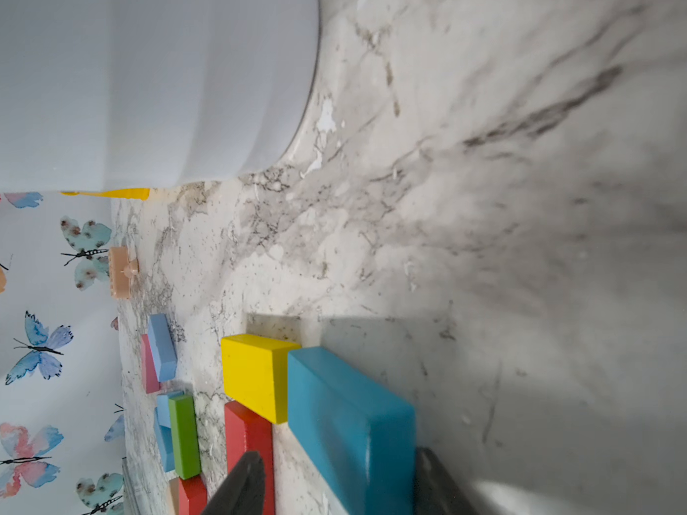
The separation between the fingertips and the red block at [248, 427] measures 83 mm.
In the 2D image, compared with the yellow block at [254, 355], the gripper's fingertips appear lower.
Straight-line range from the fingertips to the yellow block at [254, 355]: 68 mm.
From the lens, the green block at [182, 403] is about 284 mm away.
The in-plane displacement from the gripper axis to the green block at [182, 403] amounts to 126 mm left and 125 mm down.
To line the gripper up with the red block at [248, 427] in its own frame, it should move 41 mm left and 46 mm down.
